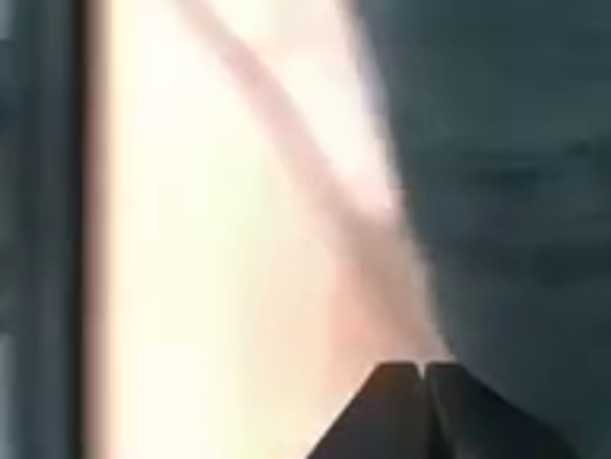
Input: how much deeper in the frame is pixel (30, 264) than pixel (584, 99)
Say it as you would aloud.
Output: one hundred twenty-nine millimetres
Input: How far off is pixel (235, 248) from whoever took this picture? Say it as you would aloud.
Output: two hundred eighty-four millimetres
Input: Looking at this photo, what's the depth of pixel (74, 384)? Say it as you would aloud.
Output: three hundred four millimetres
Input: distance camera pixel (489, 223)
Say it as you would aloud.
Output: one hundred eighty millimetres
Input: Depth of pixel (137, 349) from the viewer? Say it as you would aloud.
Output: two hundred ninety-five millimetres
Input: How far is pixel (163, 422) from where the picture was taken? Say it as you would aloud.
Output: two hundred ninety-one millimetres
